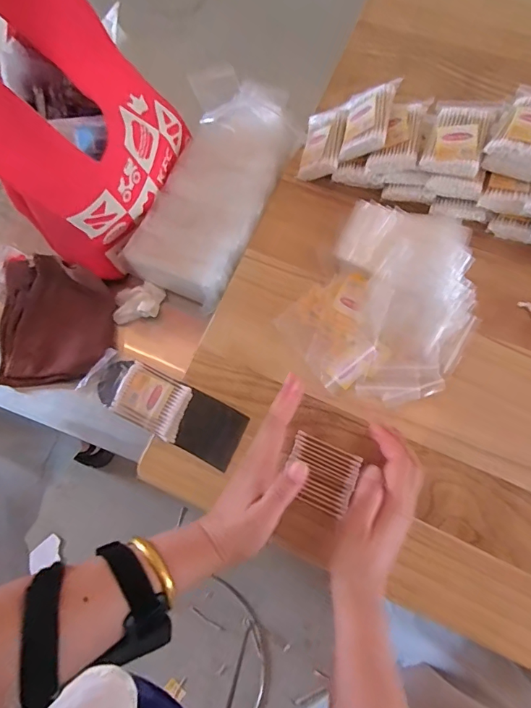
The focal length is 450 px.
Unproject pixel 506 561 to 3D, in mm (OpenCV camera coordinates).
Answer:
(227, 195, 421)

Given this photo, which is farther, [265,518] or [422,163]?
[422,163]

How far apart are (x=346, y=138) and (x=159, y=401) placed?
35.8 cm

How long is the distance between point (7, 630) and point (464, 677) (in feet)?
1.354

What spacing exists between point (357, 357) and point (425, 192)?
0.655ft

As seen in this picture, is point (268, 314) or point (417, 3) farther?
point (417, 3)

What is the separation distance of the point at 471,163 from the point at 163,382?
15.19 inches

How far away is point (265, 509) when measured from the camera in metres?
0.359

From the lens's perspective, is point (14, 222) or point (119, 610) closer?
point (119, 610)

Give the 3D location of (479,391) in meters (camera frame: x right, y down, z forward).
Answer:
(0.223, 0.039, 0.467)

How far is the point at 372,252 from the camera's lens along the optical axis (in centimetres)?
47.7

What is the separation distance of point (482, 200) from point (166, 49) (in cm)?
56.6

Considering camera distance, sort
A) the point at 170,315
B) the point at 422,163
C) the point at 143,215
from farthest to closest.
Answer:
1. the point at 170,315
2. the point at 143,215
3. the point at 422,163

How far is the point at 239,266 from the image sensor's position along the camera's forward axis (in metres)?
0.516

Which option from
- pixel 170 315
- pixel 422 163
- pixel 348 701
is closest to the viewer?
pixel 348 701

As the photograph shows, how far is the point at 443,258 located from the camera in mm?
464

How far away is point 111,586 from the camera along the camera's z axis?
0.330 metres

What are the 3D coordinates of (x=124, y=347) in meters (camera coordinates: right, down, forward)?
(-0.175, -0.007, 0.561)

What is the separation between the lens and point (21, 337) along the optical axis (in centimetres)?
54.5

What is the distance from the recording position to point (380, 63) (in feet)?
1.863

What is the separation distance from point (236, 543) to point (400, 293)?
0.966ft

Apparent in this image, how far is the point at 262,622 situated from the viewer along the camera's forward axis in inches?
34.35

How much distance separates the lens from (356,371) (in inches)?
18.96
